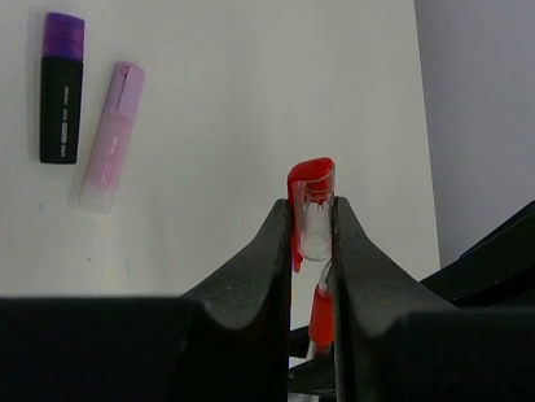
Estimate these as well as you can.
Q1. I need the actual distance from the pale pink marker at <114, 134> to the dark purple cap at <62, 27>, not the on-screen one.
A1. Approx. 3.2 inches.

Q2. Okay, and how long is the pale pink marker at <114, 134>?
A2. Approx. 4.5 inches.

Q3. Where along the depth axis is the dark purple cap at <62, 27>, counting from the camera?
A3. Approx. 13.8 inches.

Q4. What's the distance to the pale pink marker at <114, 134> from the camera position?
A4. Approx. 14.8 inches.

